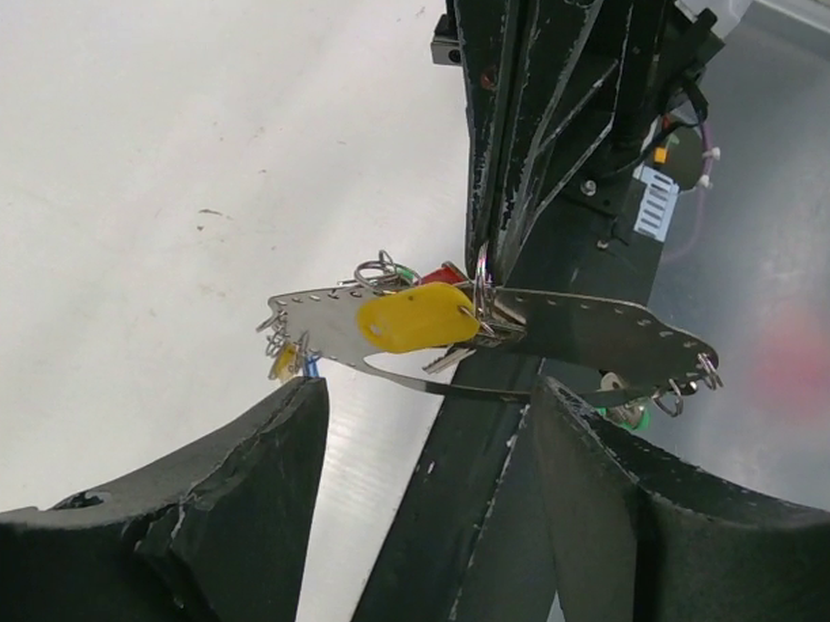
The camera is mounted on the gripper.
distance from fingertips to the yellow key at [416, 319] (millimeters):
39
